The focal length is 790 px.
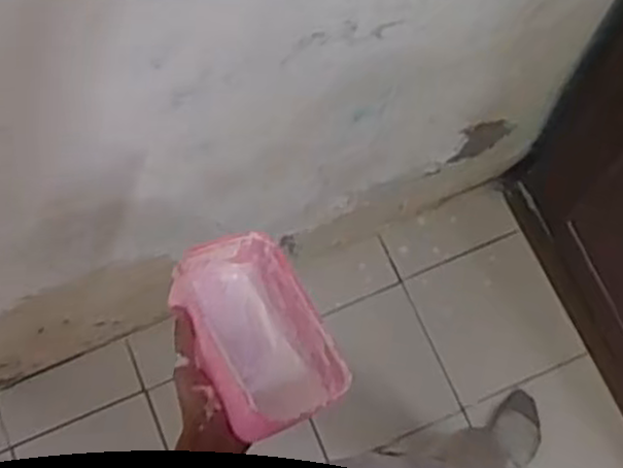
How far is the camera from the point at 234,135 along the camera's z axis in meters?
1.013

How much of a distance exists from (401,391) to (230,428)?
1020 mm

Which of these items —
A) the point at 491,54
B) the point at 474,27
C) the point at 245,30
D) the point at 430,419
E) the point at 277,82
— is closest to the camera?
the point at 245,30

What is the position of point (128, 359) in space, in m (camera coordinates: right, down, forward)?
(-0.402, 0.275, 1.740)

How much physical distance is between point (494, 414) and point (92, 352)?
879 mm

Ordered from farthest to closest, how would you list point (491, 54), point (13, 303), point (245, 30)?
point (13, 303)
point (491, 54)
point (245, 30)

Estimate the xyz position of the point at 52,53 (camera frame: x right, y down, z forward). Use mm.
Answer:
(-227, -158, 692)

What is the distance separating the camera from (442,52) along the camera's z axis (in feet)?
3.455

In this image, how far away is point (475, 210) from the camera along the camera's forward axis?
5.817 feet

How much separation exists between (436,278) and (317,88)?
878 mm

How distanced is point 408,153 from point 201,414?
0.772m

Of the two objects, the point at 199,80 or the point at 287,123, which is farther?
the point at 287,123

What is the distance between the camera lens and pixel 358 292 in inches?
69.41

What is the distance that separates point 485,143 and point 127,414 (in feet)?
3.147

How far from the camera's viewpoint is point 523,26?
1.090 metres

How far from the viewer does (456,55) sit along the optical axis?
1.083m

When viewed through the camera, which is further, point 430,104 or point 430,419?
point 430,419

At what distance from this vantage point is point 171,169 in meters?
1.023

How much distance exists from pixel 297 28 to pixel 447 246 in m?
1.016

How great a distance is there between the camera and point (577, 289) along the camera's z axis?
5.378 feet

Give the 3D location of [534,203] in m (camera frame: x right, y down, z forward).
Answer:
(0.468, -0.064, 1.657)

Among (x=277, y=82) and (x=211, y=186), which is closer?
(x=277, y=82)

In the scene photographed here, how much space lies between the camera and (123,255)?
125.1cm
